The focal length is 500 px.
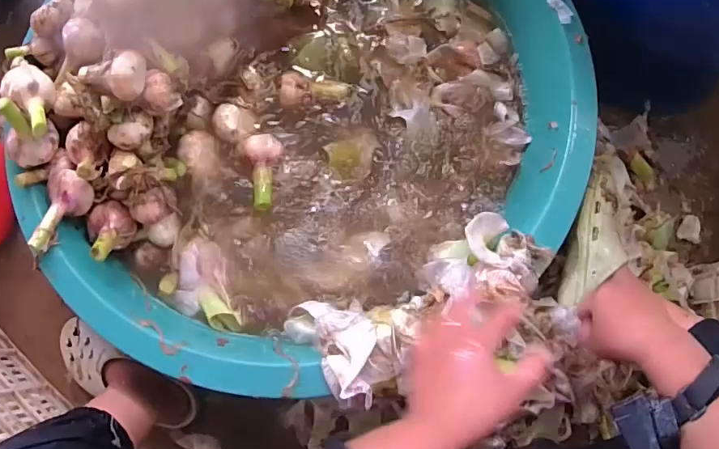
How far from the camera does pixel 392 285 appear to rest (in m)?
0.576

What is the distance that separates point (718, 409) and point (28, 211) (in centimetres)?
70.7

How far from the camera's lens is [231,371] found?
1.544 feet

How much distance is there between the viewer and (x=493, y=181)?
627 mm

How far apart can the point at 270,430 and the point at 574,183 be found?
1.682 feet

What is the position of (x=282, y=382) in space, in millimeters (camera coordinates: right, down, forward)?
(-74, 157, 469)

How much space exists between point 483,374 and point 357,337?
0.487 ft

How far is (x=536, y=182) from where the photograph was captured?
56.4 centimetres

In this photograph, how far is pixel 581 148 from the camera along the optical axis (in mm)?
527

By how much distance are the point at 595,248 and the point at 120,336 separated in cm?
57.0

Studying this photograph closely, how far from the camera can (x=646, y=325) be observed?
37.6 centimetres

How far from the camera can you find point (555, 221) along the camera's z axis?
50.8cm

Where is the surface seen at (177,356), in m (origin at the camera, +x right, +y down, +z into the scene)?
(-0.184, 0.140, 0.476)

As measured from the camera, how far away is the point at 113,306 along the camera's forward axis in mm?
486

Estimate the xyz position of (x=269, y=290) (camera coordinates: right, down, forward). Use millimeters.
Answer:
(-104, 79, 573)

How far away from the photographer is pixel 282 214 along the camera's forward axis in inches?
23.35
